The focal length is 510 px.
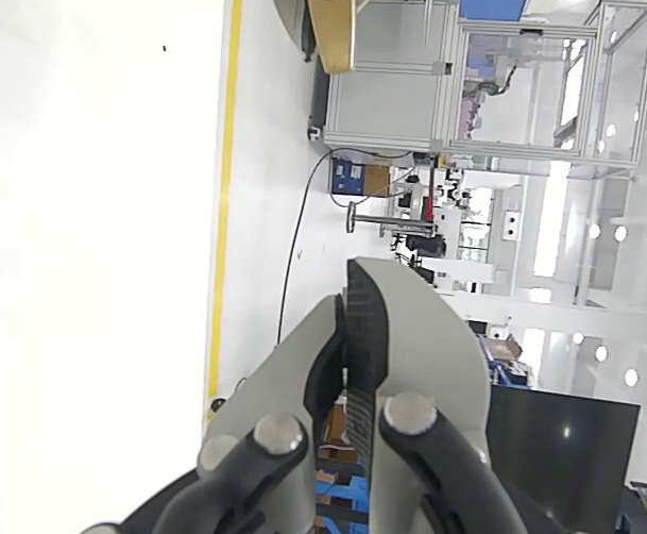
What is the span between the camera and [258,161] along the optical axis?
103.48 inches

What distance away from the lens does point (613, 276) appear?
715.2 cm

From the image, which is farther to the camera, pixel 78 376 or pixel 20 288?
pixel 78 376

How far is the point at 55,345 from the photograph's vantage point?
0.320 m

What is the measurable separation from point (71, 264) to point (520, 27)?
139.90 inches

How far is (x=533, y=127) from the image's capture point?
11.601 ft

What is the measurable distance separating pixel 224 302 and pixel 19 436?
83.34 inches

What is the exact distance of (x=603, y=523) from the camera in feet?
6.718

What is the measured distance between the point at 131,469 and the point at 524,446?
6.959 ft

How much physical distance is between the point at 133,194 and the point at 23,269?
0.379ft

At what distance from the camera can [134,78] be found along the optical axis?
0.367 meters

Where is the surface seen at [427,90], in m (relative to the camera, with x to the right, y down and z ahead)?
(0.678, -1.119, 3.272)

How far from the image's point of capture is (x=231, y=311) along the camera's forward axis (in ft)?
8.138

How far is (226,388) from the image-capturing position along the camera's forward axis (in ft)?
8.313

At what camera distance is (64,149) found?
31.0 cm

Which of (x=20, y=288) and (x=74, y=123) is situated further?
(x=74, y=123)

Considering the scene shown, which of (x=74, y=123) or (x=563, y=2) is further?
(x=563, y=2)

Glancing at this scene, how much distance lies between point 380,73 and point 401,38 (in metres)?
0.241

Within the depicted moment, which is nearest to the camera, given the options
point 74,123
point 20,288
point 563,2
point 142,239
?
point 20,288

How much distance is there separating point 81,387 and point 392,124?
127.16 inches

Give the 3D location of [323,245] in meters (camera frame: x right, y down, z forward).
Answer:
(0.025, -0.183, 4.260)

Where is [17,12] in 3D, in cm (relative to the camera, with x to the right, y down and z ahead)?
(-16.2, -13.6, 26.5)

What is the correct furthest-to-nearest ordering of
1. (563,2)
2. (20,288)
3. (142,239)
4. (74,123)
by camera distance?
(563,2), (142,239), (74,123), (20,288)
